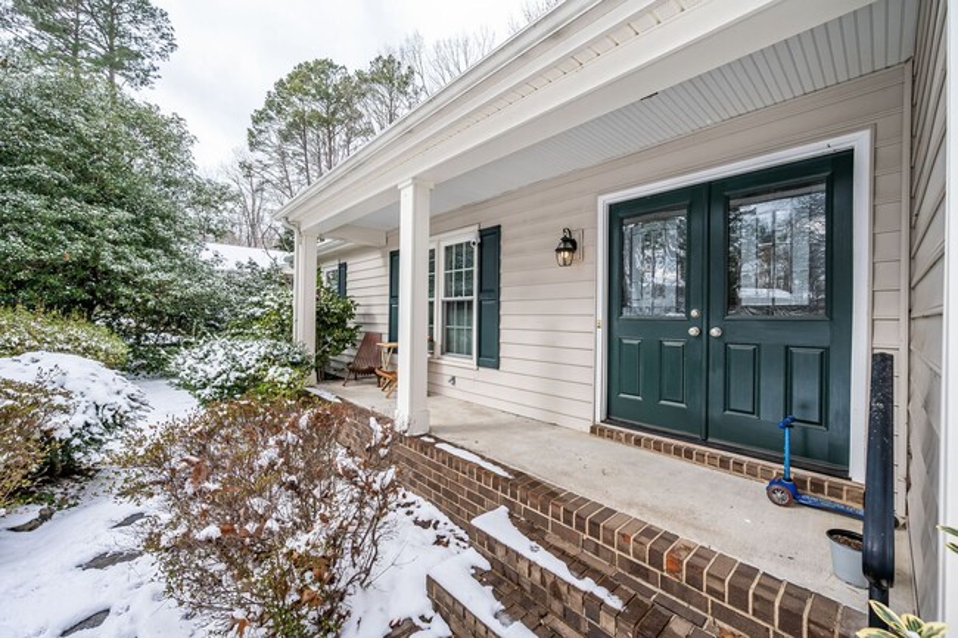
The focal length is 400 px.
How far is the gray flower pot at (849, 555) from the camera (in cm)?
153.4
